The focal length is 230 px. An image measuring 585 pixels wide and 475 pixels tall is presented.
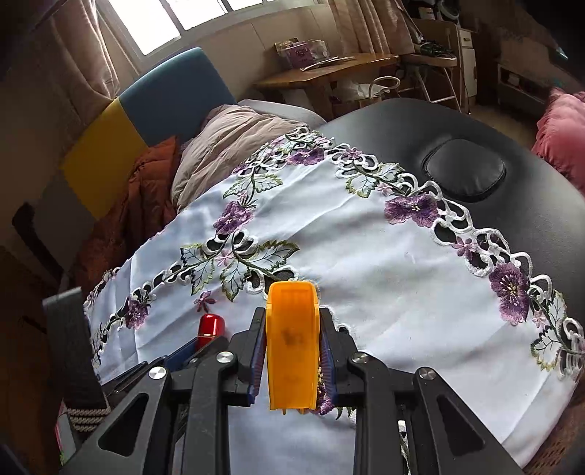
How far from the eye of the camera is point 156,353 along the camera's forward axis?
0.223 meters

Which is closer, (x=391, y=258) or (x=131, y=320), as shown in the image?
(x=391, y=258)

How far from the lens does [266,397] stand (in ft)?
0.532

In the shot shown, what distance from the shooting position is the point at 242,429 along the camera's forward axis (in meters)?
0.149

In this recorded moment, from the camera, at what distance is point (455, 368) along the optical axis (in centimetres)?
12.0

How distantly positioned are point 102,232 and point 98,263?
0.158 meters

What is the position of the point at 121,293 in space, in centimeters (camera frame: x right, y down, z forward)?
(-30.4, 6.9, 31.4)

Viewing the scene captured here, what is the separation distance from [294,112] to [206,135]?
0.238 metres

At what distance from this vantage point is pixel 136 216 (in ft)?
1.677

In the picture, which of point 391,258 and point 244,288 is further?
point 244,288

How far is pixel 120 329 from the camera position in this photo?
267 millimetres

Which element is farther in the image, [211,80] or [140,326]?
[211,80]

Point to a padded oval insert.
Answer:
[463,172]

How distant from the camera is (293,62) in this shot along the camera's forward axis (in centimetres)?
80.9

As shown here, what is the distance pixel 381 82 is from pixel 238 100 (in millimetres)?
679

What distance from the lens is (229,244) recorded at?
0.279 m

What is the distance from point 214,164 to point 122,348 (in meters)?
0.408

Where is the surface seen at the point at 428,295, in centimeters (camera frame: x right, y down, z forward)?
(11.5, 3.4, 16.1)
